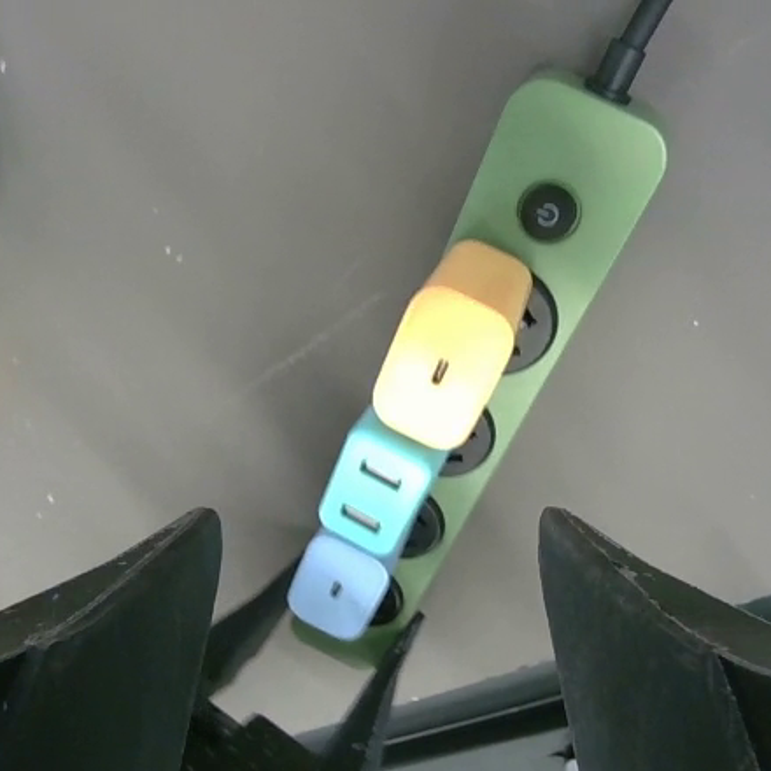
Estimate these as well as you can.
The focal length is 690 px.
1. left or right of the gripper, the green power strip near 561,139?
Right
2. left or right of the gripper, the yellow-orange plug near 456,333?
Right
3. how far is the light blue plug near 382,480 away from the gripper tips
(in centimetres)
4.6 centimetres
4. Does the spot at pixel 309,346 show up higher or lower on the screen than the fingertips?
Higher
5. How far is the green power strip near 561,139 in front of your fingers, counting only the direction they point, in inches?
3.7 inches
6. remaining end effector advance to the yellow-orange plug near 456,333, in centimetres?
4.4 centimetres
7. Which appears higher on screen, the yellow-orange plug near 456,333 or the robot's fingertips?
The yellow-orange plug near 456,333
